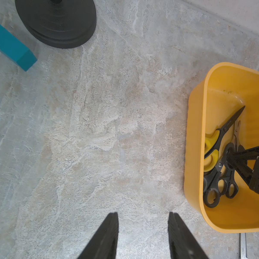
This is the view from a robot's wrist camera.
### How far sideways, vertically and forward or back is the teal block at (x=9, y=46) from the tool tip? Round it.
Left: 18 cm, up: 10 cm, forward: 15 cm.

